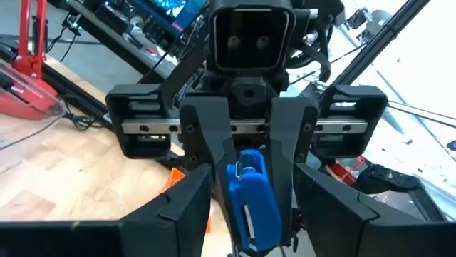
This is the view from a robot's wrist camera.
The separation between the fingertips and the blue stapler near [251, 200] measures 2.6 cm.
